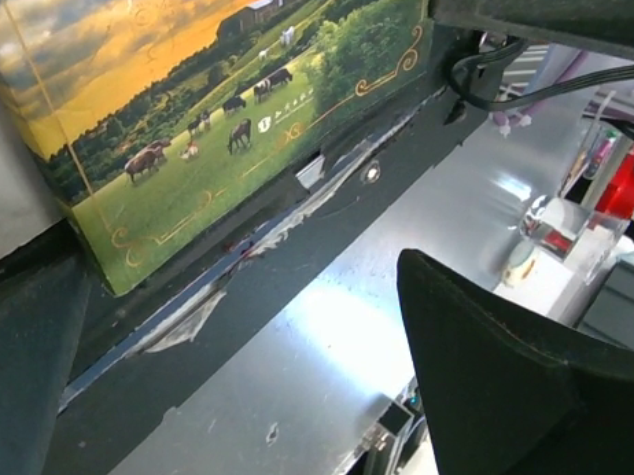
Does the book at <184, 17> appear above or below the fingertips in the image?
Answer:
above
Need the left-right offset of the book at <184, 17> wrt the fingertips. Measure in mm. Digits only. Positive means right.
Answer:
-11
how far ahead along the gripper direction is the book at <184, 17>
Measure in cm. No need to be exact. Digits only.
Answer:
3
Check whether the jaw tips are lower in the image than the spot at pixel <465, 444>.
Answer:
no
